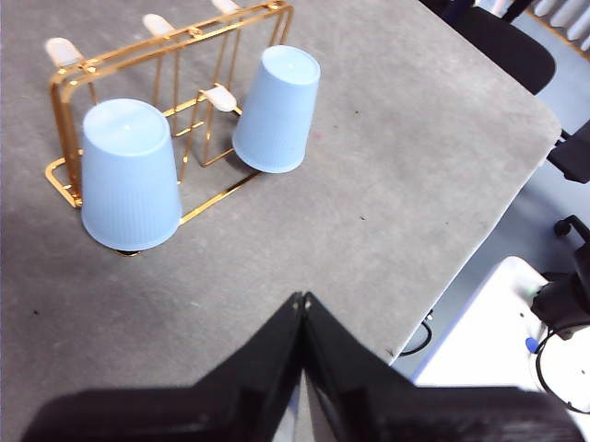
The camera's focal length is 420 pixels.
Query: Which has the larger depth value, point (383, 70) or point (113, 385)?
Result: point (383, 70)
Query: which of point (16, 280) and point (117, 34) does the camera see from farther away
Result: point (117, 34)
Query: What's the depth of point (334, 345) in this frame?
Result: around 9.4 centimetres
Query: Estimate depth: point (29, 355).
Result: around 33.6 centimetres
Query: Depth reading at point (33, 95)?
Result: around 45.9 centimetres
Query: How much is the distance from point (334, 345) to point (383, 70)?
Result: around 65.8 centimetres
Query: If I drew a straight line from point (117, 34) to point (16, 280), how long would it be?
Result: around 34.5 centimetres
